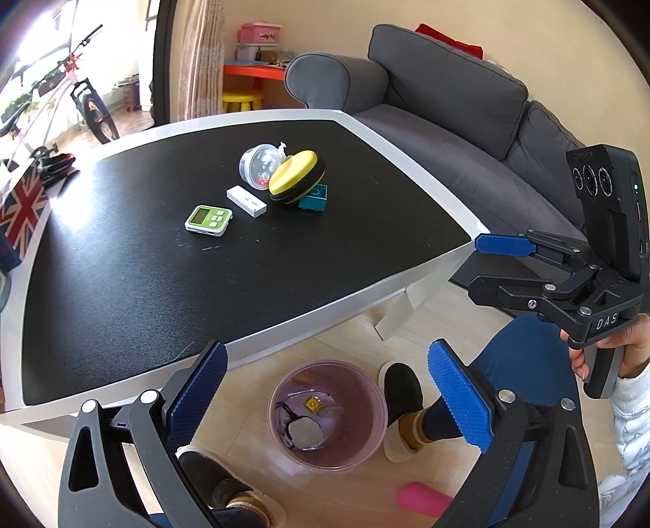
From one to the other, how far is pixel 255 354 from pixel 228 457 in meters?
0.444

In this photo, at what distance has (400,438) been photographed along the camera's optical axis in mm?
476

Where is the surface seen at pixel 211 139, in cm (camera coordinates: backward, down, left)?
(-37.8, -25.3, 21.7)

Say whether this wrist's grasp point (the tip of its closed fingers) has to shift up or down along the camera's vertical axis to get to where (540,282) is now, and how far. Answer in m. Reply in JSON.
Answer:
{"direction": "up", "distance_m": 0.031}

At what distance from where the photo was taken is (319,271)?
0.810 feet

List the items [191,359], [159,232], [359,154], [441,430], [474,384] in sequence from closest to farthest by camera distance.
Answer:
[474,384] → [191,359] → [159,232] → [441,430] → [359,154]

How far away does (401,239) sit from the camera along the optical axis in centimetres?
30.7

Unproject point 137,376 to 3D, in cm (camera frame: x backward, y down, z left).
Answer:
(-14.5, 8.0, 15.3)

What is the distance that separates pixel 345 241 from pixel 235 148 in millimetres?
267

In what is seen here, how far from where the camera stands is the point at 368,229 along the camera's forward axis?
0.994ft

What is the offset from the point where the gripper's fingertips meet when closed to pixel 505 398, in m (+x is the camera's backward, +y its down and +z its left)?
(0.069, 0.007, -0.060)

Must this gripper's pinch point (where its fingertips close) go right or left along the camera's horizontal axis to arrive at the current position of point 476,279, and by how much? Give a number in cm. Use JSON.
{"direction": "right", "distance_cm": 8.1}

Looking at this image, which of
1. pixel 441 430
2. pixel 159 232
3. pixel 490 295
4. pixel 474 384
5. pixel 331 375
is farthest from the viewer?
pixel 331 375

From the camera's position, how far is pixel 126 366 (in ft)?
0.476

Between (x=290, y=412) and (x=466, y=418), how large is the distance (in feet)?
1.826

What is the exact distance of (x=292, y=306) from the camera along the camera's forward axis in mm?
217

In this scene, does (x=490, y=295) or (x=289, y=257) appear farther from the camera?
(x=289, y=257)

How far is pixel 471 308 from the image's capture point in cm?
87.8

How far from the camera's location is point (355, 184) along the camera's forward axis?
0.362 metres

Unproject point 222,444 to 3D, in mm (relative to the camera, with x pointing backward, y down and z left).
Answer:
(-451, 399, 250)

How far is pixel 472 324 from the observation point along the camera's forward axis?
32.75 inches

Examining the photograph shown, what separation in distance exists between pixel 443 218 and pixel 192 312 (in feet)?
1.218

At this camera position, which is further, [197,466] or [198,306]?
[197,466]

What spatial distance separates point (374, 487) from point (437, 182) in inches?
28.80

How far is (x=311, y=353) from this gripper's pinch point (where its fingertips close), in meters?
0.550

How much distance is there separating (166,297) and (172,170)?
9.06 inches

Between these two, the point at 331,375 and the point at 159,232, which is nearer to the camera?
the point at 159,232
